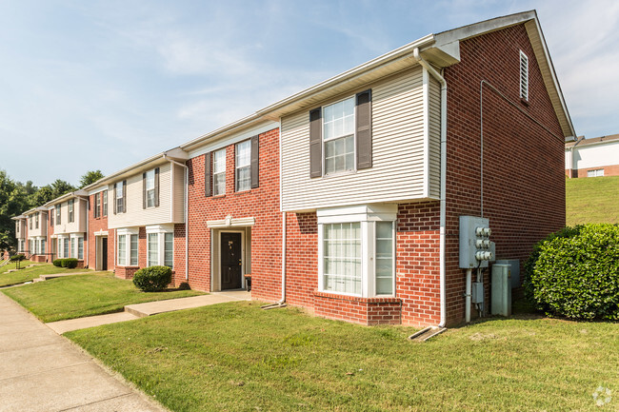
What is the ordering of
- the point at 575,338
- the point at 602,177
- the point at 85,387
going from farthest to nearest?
the point at 602,177 > the point at 575,338 > the point at 85,387

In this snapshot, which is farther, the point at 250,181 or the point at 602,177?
the point at 602,177

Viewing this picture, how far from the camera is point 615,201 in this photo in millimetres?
25391

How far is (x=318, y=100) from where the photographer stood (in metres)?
9.10

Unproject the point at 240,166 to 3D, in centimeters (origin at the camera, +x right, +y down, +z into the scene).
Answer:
(-228, -132, 1280)

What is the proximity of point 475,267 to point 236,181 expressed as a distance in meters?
7.95

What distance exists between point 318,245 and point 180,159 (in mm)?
8642

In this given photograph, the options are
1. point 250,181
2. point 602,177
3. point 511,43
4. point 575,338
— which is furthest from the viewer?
point 602,177

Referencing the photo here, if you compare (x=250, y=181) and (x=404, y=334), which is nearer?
(x=404, y=334)

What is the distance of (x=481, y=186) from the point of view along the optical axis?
27.7 feet

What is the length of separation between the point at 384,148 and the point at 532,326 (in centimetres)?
421

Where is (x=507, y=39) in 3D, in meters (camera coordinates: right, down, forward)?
(5.01, -4.23, 9.85)

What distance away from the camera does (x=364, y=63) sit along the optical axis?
7.64 metres

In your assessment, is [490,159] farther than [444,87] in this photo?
Yes

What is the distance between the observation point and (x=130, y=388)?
5.12 meters

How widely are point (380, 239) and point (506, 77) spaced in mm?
5521

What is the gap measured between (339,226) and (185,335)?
3908 mm

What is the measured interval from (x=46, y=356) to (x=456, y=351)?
6.99 meters

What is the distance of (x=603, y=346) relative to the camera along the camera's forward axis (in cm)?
571

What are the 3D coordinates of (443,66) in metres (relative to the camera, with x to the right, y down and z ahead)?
(2.59, -2.71, 7.52)

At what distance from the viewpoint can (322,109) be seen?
906cm

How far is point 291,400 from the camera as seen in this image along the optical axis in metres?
4.45

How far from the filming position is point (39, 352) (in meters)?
7.14
